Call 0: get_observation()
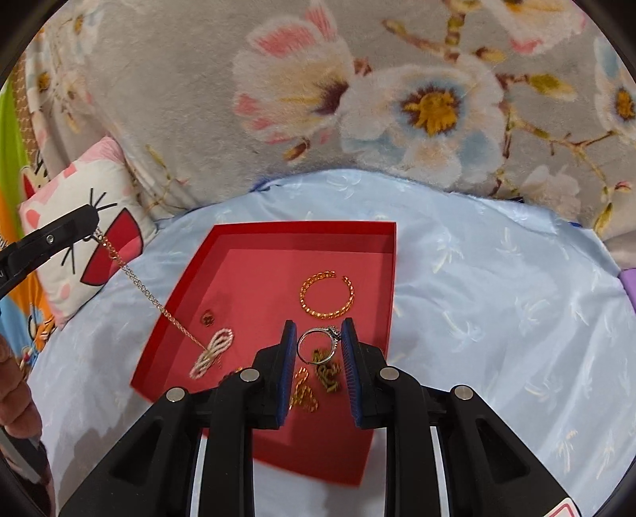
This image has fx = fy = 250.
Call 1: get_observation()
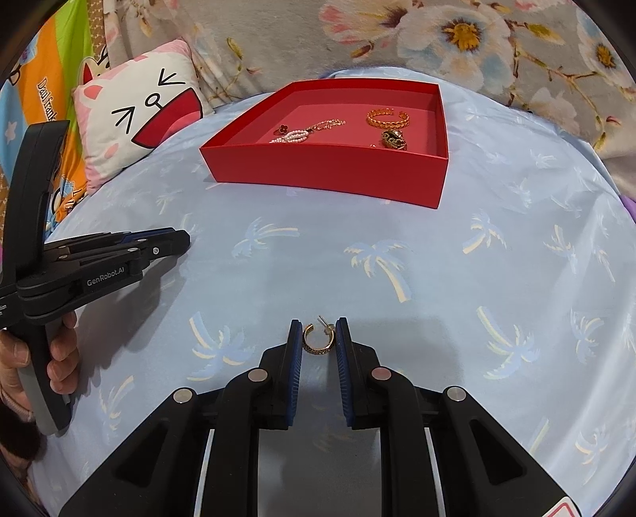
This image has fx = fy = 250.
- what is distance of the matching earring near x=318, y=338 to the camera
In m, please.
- 0.128 metres.
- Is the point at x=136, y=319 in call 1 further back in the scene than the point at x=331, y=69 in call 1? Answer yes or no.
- No.
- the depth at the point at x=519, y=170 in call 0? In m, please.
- 0.237 metres.
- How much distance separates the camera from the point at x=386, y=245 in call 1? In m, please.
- 0.165 metres.
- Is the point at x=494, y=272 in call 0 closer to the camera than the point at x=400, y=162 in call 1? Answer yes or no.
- No.
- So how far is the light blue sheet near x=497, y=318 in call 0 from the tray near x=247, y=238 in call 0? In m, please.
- 0.323 metres.
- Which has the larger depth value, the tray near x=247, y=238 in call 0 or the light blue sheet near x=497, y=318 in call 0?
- The tray.
